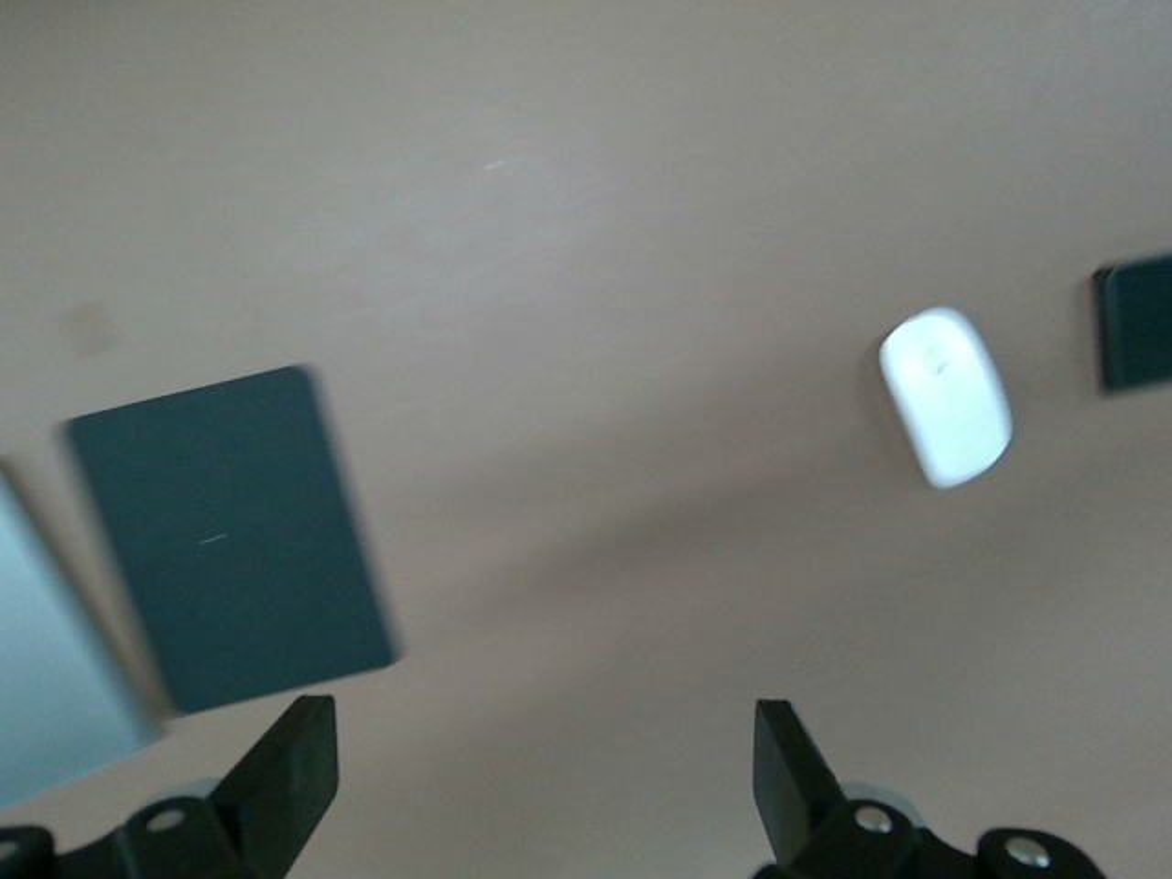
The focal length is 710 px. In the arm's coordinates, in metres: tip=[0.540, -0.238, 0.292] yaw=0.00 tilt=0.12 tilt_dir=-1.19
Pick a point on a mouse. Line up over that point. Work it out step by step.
Mouse: at (938, 367)
Going straight down, the gripper lands at: (554, 451)
Offset right in the image ≈ 0.244 m
Offset up in the image ≈ 0.050 m
Image right, in the arm's axes = (cos(yaw), sin(yaw)) = (cos(0.00), sin(0.00)) = (1.000, 0.000)
Image up, in the arm's axes = (-sin(yaw), cos(yaw)) = (0.000, 1.000)
Move = offset right × image right + offset up × image up = 0.244 × (1.000, 0.000) + 0.050 × (0.000, 1.000) = (0.244, 0.050) m
Target = tip + move = (0.540, -0.238) + (0.244, 0.050) = (0.784, -0.188) m
Distance to move = √(0.244² + 0.050²) = 0.249 m
Lined up before moving (within 0.02 m)? 0.249 ≥ 0.02, so no
